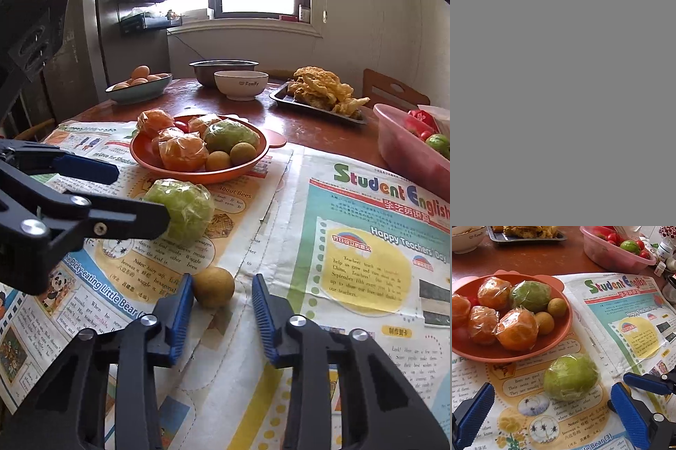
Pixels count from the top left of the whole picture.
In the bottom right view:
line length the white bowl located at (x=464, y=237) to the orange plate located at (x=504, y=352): 10.8 inches
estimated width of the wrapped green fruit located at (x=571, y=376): 1.9 inches
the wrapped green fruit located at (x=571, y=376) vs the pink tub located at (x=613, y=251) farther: The pink tub
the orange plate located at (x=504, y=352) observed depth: 5.9 inches
